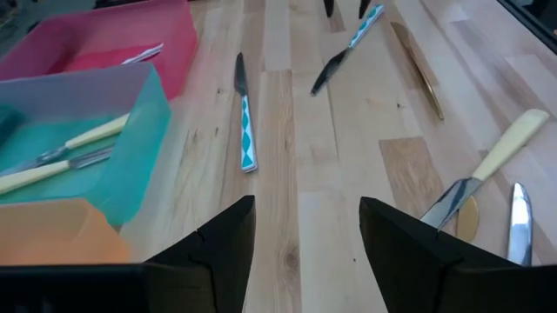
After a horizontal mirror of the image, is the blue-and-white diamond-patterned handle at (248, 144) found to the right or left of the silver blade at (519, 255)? Right
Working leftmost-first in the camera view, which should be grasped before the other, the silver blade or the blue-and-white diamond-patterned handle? The blue-and-white diamond-patterned handle
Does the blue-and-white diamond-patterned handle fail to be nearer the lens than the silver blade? Yes
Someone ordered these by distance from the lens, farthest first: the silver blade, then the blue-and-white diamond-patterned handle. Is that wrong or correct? Wrong
